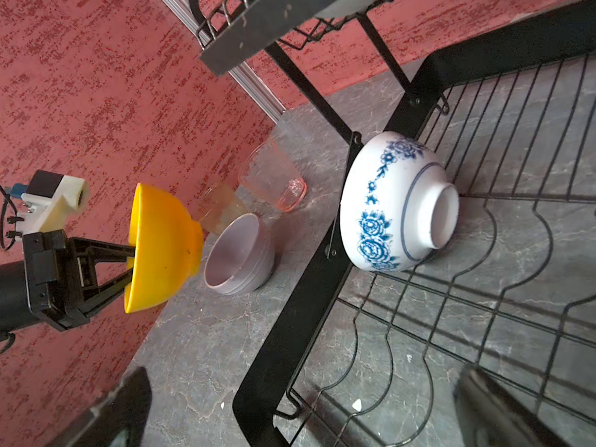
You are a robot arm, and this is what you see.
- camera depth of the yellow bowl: 26.6cm
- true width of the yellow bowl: 6.1cm
